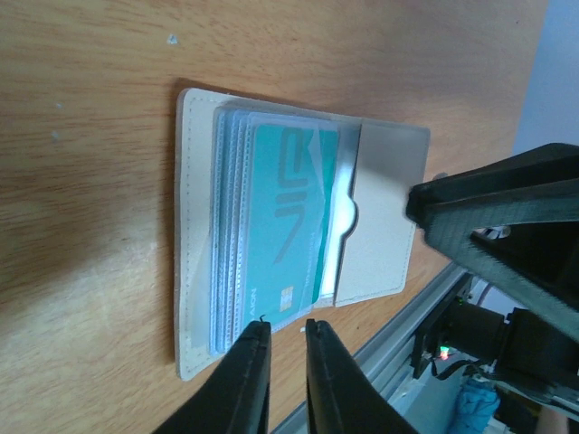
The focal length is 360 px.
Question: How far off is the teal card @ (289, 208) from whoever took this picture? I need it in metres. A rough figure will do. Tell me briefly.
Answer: The camera is separated from the teal card @ (289, 208) by 0.15 m.

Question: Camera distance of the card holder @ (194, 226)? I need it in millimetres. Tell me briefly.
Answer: The card holder @ (194, 226) is at a depth of 123 mm.

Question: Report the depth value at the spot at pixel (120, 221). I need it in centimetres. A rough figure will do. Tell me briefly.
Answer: The z-distance from the camera to the spot at pixel (120, 221) is 11 cm.

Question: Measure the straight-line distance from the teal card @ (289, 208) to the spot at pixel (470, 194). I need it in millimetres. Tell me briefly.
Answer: The estimated distance from the spot at pixel (470, 194) to the teal card @ (289, 208) is 75 mm.

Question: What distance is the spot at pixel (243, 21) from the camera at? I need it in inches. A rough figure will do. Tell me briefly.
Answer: The spot at pixel (243, 21) is at a depth of 5 in.

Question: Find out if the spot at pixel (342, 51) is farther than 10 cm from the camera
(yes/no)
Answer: yes

